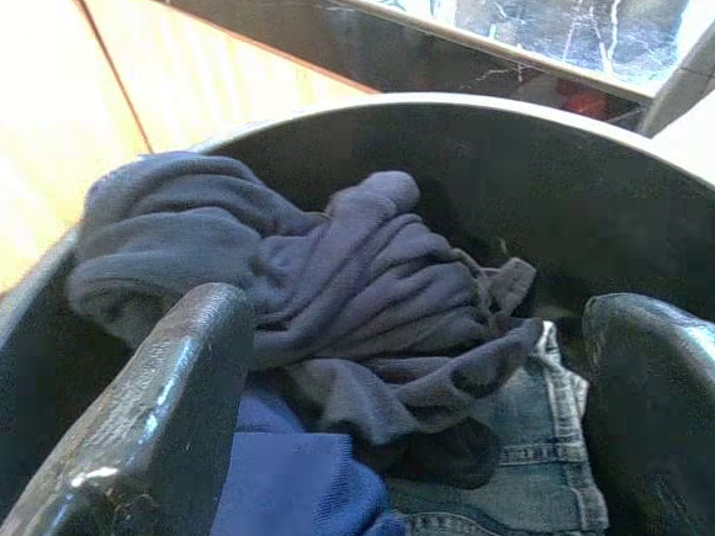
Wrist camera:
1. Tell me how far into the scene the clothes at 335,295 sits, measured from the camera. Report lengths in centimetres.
I'd say 21.5 cm.
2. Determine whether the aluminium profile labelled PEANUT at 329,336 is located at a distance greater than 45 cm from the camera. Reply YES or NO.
This image doesn't seem to have an aluminium profile labelled PEANUT in it.
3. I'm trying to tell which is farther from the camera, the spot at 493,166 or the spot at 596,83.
The spot at 596,83 is farther.
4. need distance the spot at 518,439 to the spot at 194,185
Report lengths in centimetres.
They're about 20.3 cm apart.
